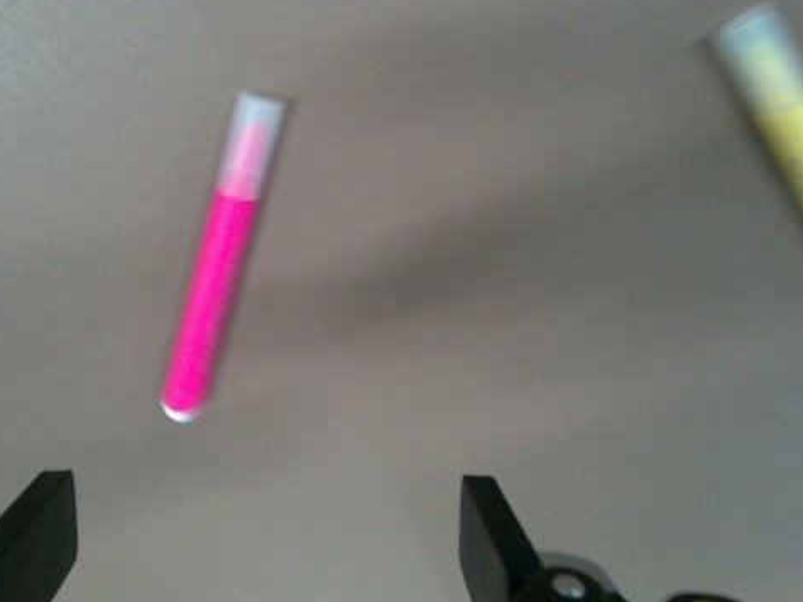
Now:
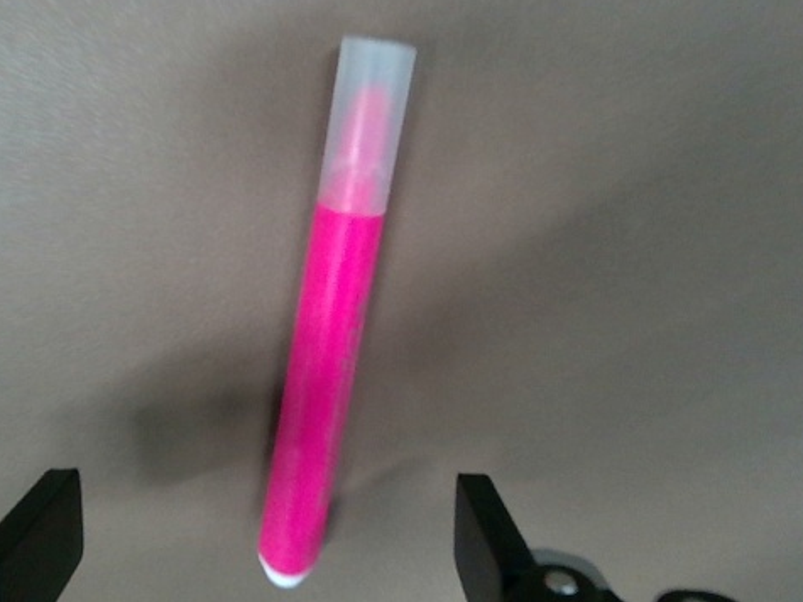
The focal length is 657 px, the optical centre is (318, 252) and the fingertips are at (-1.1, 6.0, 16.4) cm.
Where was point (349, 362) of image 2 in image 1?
[229, 286]
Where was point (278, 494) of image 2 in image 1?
[178, 350]
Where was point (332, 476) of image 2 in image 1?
[212, 351]
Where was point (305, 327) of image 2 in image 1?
[202, 261]
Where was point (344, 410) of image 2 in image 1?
[222, 314]
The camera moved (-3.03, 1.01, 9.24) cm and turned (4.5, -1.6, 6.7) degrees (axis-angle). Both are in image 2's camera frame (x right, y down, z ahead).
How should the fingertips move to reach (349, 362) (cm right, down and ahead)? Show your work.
Match in image 1: (229, 286)
Lens distortion: small
With the camera's turn undone = (229, 286) rotated by (-4.5, 1.6, -6.7) degrees = (255, 347)
Shift in x = 255 − 349 = -94 px
Pixels from centre = 255 − 318 = -63 px
Depth = (focal length × move right − pixels from centre × move ahead) / shift = (657 × (-3.03) − (-63) × 9.24) / (-94) = (-1990.71 − (-582.12)) / (-94) = -1408.59 / (-94) = 15.0 cm
Right of the camera = (x − centre x) × depth / focal length = (349 − 318) × 15.0 / 657 = 0.7 cm
Down from the camera = (y − centre y) × depth / focal length = (362 − 252) × 15.0 / 657 = 2.5 cm
Offset = (right, down, depth) − fingertips = (0.7, 2.5, 15.0) − (-1.1, 6.0, 16.4) = (1.8, -3.5, -1.4) cm
Would the fingertips close on that exact spot? no
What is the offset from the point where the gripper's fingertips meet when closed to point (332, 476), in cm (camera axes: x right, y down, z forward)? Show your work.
Match in image 1: (212, 351)
Lens distortion: small
With the camera's turn undone = (212, 351) rotated by (-4.5, 1.6, -6.7) degrees = (245, 415)
Shift in x = 245 − 332 = -87 px
Pixels from centre = 245 − 318 = -73 px
Depth = (focal length × move right − pixels from centre × move ahead) / shift = (657 × (-3.03) − (-73) × 9.24) / (-87) = (-1990.71 − (-674.52)) / (-87) = -1316.19 / (-87) = 15.1 cm
Right of the camera = (x − centre x) × depth / focal length = (332 − 318) × 15.1 / 657 = 0.3 cm
Down from the camera = (y − centre y) × depth / focal length = (476 − 252) × 15.1 / 657 = 5.1 cm
Offset = (right, down, depth) − fingertips = (0.3, 5.1, 15.1) − (-1.1, 6.0, 16.4) = (1.4, -0.9, -1.3) cm
Would the fingertips close on that exact spot? yes
